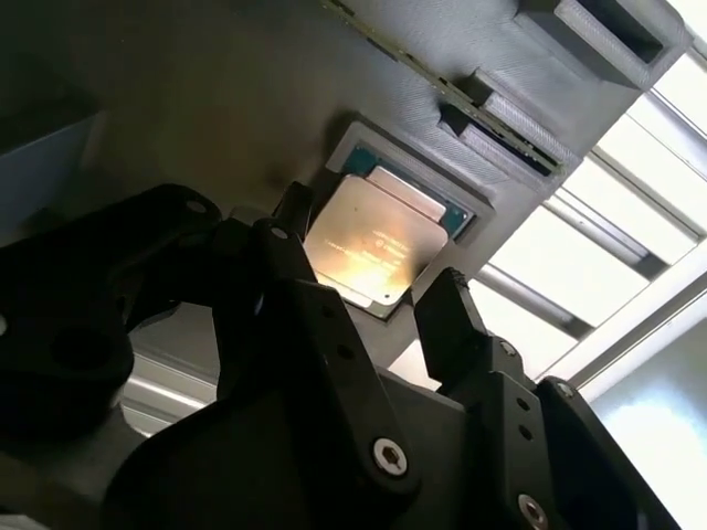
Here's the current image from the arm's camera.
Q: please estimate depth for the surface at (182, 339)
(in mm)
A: Looks like 189 mm.
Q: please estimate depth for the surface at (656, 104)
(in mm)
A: Looks like 146 mm.
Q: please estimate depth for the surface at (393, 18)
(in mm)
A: Looks like 126 mm.
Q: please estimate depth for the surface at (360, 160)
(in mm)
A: Looks like 137 mm.
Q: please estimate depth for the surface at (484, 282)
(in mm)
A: Looks like 184 mm.
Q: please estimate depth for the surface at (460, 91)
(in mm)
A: Looks like 127 mm.
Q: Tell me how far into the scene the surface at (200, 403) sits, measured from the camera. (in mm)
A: About 219 mm from the camera.
